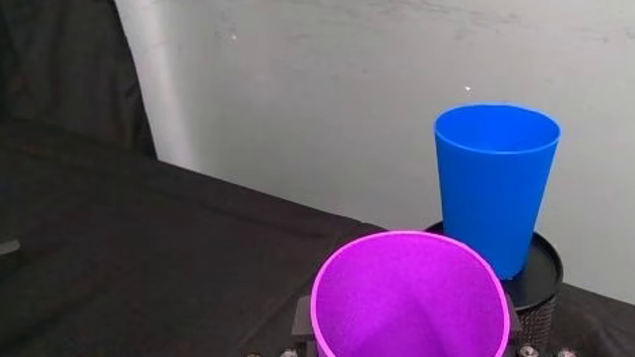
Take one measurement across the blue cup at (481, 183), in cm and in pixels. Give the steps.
Actual size ≈ 5.4 cm
Endpoints: (437, 171), (541, 201)
Apparent size = sqrt((541 - 437)^2 + (201 - 171)^2) = 108 px
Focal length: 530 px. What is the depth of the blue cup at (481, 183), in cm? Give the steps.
Depth = focal length * actual size / apparent size = 530 * 5.4 / 108 = 26.5 cm
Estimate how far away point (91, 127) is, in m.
0.89
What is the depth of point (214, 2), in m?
0.88
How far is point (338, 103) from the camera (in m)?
0.84
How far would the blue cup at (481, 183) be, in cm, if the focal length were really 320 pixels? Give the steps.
Depth = focal length * actual size / apparent size = 320 * 5.4 / 108 = 16.0 cm
